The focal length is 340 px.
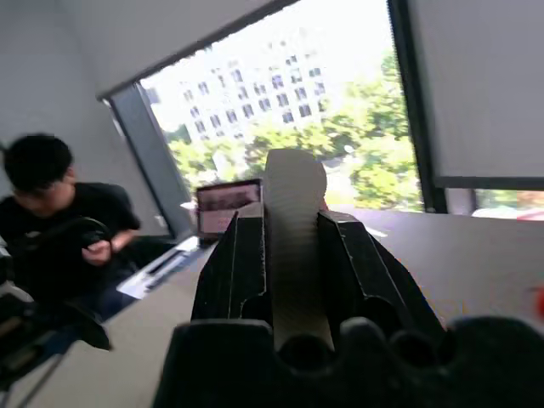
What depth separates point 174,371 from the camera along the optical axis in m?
0.057

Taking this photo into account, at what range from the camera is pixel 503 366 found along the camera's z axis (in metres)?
0.057

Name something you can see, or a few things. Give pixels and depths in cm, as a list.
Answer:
- white sole (293,238): 9.3 cm

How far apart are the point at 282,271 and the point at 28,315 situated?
10.96 inches

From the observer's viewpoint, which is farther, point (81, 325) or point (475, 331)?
point (81, 325)

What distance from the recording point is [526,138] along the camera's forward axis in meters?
0.753

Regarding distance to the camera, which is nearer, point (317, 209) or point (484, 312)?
point (317, 209)

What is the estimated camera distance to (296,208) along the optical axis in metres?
0.097

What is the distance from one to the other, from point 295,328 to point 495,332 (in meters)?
0.043

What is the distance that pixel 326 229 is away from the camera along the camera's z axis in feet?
0.288

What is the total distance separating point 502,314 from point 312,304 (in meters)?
0.416

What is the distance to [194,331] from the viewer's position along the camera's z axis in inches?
2.49

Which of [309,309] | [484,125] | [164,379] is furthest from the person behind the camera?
[484,125]

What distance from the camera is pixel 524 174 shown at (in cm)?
78.8

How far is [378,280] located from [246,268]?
0.090ft

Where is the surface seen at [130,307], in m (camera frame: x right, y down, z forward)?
(-0.336, 0.254, 0.817)

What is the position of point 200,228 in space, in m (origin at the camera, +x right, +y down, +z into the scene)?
(-0.190, 0.069, 0.946)

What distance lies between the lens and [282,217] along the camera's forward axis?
9.5cm
